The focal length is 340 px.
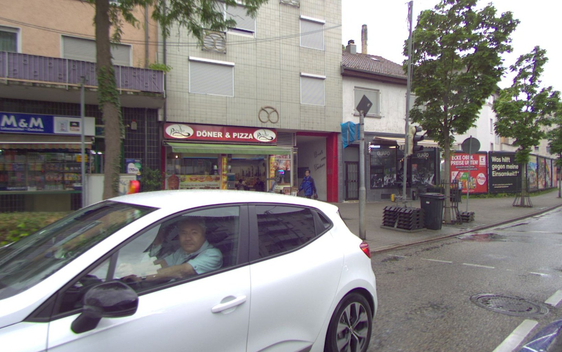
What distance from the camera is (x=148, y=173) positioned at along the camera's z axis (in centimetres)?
1261

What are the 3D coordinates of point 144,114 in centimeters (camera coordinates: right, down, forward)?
(-558, -244, 1367)

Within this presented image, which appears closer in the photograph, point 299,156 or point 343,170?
point 343,170

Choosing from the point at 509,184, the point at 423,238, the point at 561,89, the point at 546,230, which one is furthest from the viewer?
the point at 509,184

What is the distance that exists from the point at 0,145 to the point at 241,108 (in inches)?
358

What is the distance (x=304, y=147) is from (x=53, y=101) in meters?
13.5

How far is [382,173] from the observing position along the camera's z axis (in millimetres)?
20007

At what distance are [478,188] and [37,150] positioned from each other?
24.9m

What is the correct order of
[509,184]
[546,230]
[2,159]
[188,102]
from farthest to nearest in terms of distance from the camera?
[509,184], [188,102], [2,159], [546,230]

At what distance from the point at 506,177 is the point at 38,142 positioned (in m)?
27.6

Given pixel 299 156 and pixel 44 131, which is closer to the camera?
pixel 44 131

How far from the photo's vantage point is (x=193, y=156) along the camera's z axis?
62.8 ft

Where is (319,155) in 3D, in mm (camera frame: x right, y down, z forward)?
(2196, -1145, 19991)

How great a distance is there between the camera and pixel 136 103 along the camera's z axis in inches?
518

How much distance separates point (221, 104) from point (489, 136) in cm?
5211

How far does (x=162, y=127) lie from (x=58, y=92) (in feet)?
12.9

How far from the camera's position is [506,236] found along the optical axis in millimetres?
9654

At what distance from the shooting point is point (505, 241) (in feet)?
28.7

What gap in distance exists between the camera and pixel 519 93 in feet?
60.0

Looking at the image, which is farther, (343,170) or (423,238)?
(343,170)

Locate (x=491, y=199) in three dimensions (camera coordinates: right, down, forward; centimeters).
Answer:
(1253, 136, 2131)

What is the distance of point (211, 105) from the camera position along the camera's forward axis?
14954mm

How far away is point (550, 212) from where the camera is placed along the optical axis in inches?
631
